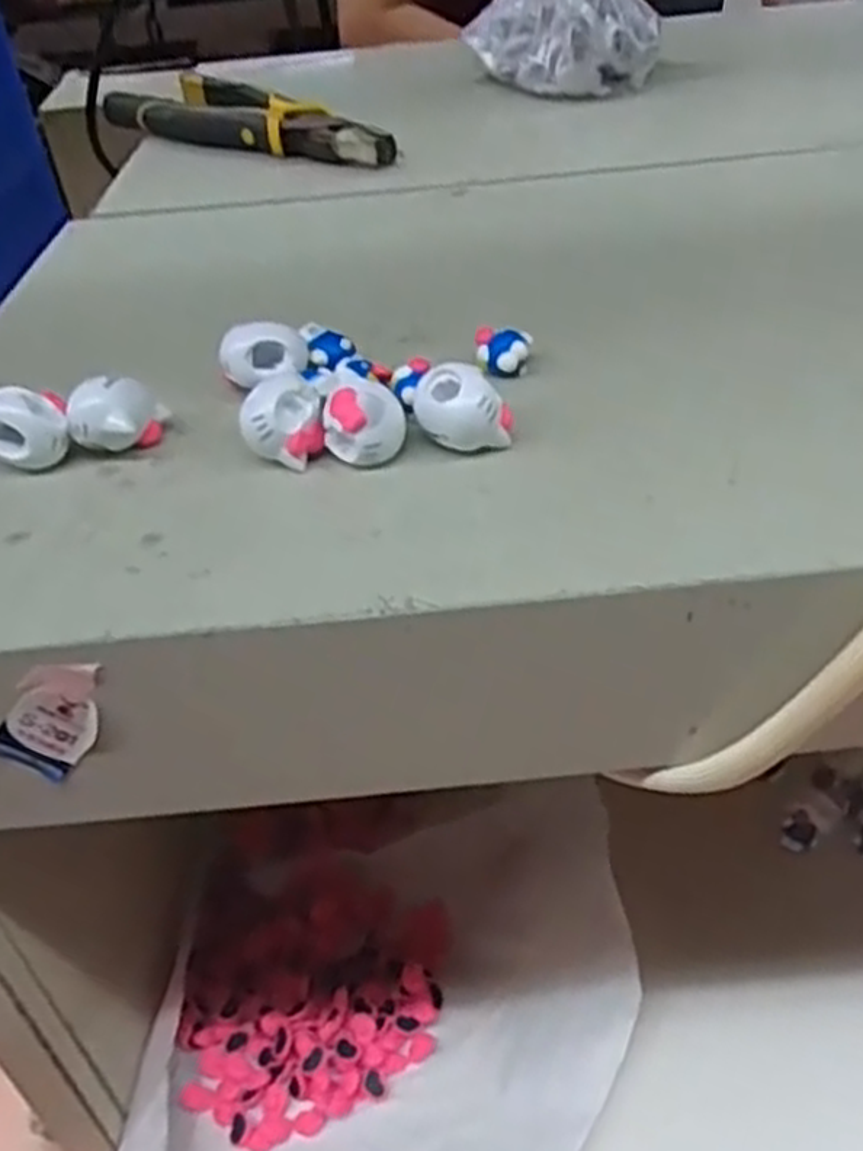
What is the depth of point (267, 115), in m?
0.534
